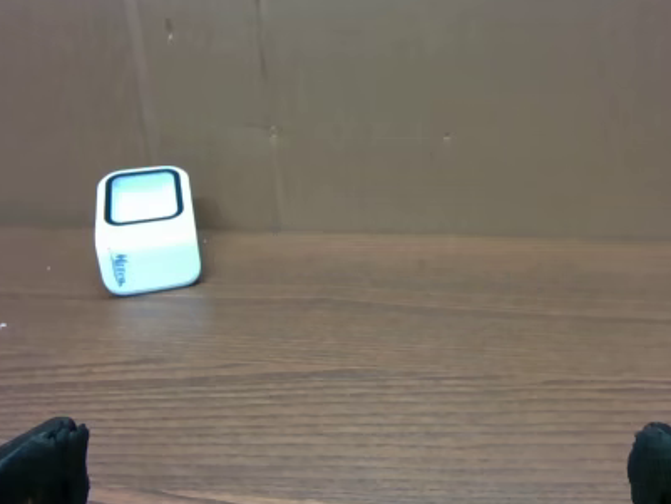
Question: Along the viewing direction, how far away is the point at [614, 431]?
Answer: 337 millimetres

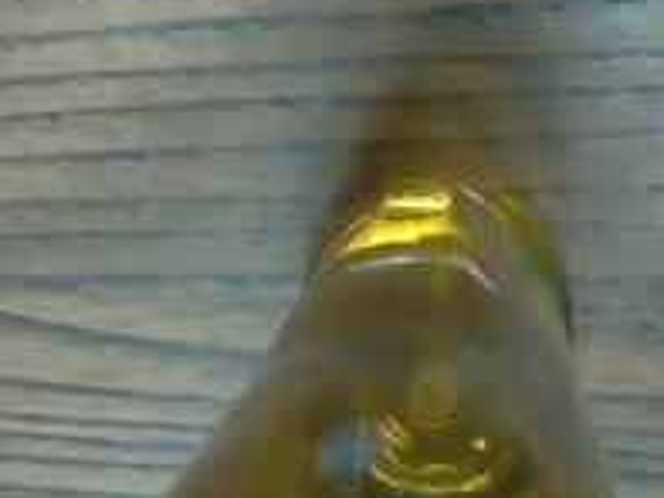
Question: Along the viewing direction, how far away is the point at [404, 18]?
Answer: 186 millimetres

